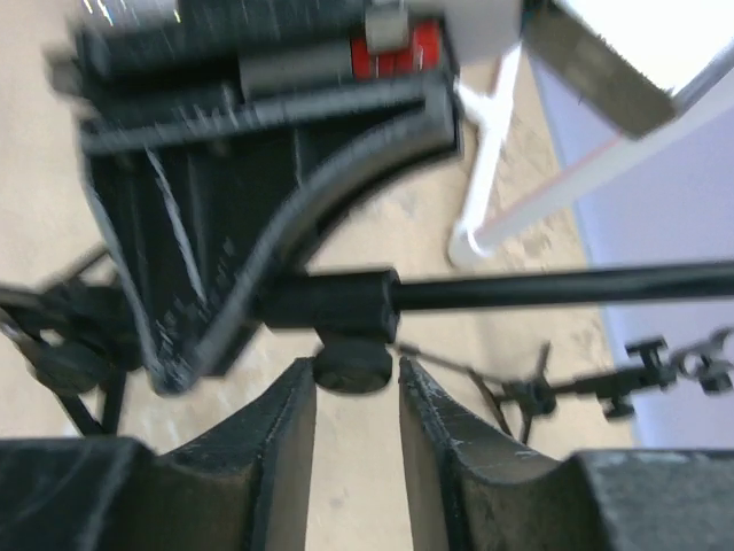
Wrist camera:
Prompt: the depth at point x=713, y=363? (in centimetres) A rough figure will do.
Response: 33

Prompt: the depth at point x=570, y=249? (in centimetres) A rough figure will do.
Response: 62

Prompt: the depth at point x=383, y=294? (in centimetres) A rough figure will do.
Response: 14

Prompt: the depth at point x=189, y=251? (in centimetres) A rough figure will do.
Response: 14

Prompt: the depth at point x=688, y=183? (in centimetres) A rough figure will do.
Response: 54

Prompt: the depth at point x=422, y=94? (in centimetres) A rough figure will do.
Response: 11

